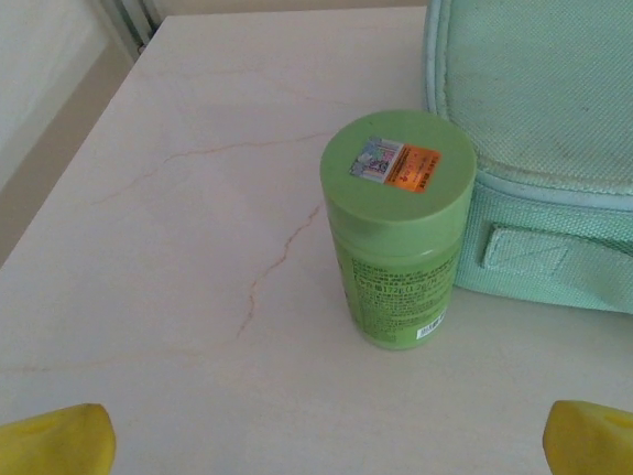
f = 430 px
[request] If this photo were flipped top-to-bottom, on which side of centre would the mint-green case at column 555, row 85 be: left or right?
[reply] right
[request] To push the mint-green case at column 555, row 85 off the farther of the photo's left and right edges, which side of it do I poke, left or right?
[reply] right
